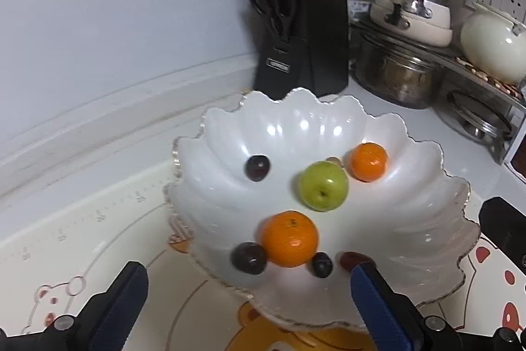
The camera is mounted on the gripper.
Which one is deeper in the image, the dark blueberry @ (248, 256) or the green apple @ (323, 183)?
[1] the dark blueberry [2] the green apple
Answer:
[2] the green apple
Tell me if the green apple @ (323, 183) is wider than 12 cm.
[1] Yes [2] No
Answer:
[2] No
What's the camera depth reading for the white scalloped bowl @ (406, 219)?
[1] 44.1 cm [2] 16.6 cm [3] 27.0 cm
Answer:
[3] 27.0 cm
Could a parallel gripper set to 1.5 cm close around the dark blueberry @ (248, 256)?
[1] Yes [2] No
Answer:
[2] No
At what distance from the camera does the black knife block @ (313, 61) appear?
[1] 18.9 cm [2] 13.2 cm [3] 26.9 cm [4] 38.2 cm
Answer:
[4] 38.2 cm
